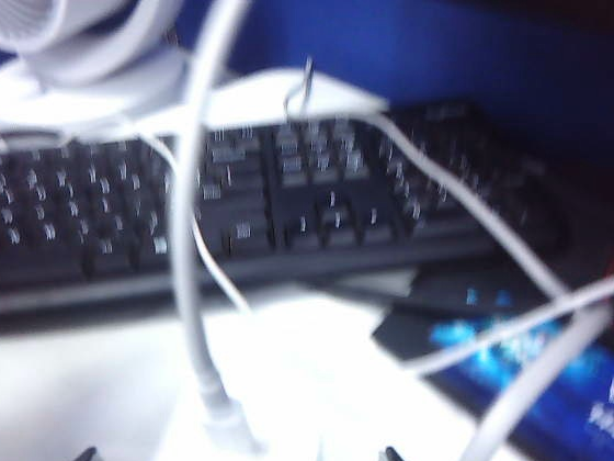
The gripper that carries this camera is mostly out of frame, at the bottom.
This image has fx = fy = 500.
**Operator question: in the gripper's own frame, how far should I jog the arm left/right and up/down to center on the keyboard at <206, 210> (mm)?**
41 millimeters to the left, 40 millimeters down.

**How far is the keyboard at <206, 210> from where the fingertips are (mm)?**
199 millimeters.

